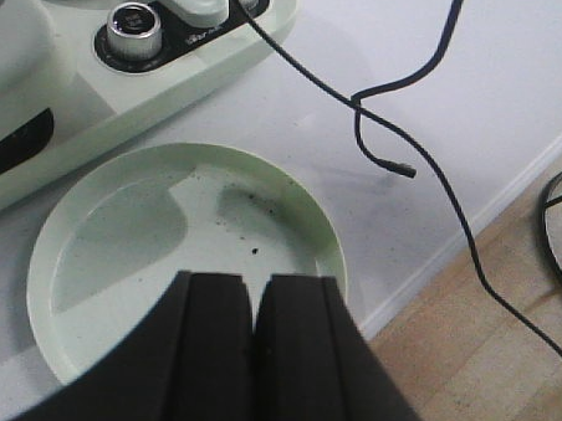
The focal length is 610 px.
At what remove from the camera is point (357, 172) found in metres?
0.44

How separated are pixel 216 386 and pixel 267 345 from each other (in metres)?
0.01

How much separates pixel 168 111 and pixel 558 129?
0.31 meters

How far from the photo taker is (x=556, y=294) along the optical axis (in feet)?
4.39

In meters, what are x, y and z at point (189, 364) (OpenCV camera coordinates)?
(-0.013, 0.021, 0.085)

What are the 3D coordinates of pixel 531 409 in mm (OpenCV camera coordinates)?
(475, 376, 1208)

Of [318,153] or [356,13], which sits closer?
[318,153]

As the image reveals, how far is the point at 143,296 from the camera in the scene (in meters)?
0.36

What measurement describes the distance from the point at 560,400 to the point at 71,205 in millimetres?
1145

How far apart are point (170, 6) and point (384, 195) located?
194mm

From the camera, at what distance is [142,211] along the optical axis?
390mm

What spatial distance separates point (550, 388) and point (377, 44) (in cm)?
97.6

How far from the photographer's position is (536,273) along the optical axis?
4.450 ft

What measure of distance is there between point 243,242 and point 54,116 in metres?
0.14

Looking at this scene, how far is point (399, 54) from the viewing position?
1.676 feet

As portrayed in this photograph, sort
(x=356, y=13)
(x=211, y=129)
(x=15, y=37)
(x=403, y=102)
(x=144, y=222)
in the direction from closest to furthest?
(x=15, y=37) → (x=144, y=222) → (x=211, y=129) → (x=403, y=102) → (x=356, y=13)

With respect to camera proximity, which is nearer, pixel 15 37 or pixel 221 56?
pixel 15 37

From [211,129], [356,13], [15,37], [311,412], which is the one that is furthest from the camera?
[356,13]

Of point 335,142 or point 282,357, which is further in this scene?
point 335,142

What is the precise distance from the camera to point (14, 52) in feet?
0.93

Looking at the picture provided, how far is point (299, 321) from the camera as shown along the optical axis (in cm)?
9.5

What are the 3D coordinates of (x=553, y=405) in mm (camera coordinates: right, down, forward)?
(522, 372, 1221)

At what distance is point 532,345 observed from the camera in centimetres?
127.3
